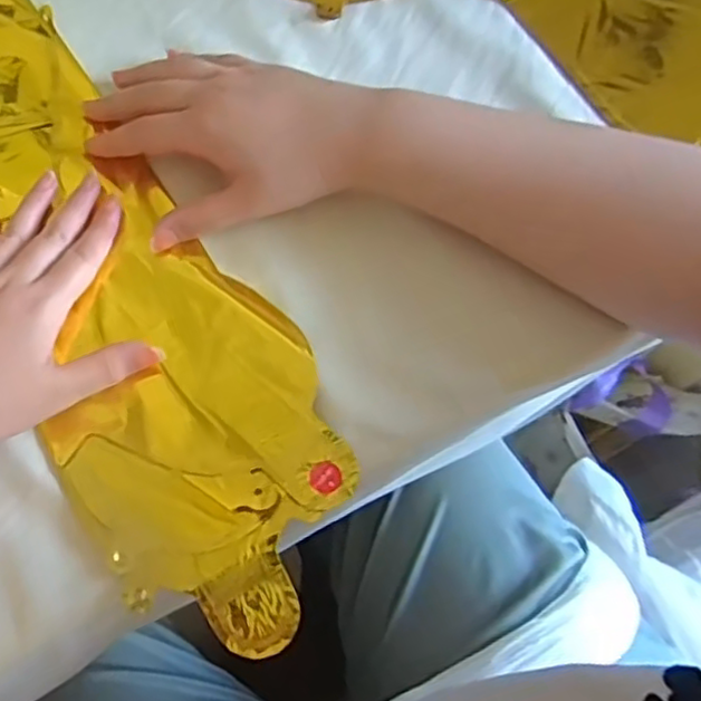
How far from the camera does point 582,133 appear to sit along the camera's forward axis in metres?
0.394

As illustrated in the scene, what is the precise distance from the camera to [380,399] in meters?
0.397

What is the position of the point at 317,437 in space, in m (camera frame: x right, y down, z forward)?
(-0.021, 0.042, 0.370)

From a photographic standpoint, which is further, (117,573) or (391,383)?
(391,383)

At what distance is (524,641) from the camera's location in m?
0.535

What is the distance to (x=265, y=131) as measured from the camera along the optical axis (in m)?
0.368

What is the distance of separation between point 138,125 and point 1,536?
231mm

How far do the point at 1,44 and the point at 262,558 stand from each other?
1.154 ft

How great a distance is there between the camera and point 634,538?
2.259ft

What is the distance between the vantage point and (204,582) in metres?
0.344

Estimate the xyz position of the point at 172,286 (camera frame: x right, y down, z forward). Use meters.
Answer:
(-0.101, -0.036, 0.385)

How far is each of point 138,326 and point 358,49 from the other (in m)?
0.232

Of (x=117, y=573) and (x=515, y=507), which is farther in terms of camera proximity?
(x=515, y=507)

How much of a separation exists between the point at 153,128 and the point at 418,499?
345mm

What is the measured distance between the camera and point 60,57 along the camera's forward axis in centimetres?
42.3

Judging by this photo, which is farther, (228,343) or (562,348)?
(562,348)

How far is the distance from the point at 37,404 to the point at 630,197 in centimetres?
30.6

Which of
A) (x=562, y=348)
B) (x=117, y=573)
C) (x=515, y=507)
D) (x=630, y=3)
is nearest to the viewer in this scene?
(x=117, y=573)

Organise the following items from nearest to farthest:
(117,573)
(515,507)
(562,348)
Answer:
(117,573) → (562,348) → (515,507)

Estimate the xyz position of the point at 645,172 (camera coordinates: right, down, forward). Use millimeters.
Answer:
(135, -89, 387)

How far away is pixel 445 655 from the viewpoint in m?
0.547

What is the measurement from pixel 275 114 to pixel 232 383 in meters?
0.140

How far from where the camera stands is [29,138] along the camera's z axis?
407mm
